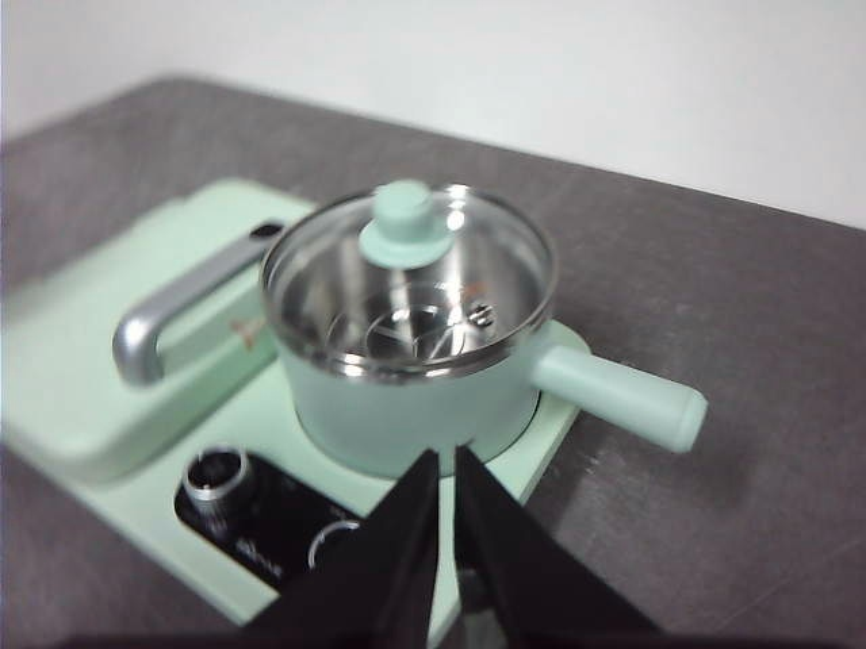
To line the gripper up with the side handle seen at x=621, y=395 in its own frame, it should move 85 millimeters to the right and 67 millimeters down.
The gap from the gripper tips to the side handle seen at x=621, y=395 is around 191 millimeters.
